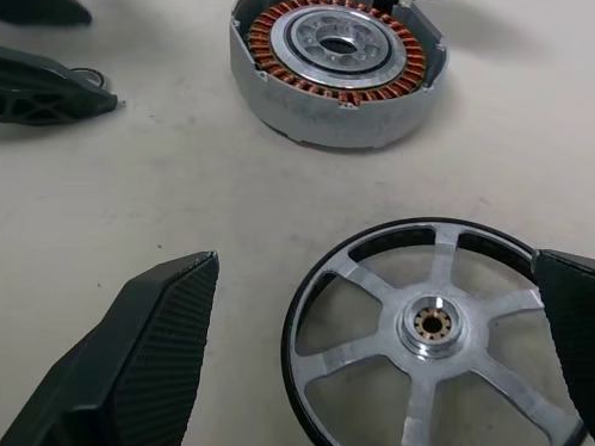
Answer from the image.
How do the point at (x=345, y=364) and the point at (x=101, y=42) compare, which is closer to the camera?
The point at (x=345, y=364) is nearer.
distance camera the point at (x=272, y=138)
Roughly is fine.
Estimated at 198 millimeters.
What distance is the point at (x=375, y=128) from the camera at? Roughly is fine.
Close to 194 millimeters.
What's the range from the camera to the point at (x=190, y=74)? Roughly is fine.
The depth is 214 millimeters.
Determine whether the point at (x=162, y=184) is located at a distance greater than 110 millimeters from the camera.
yes
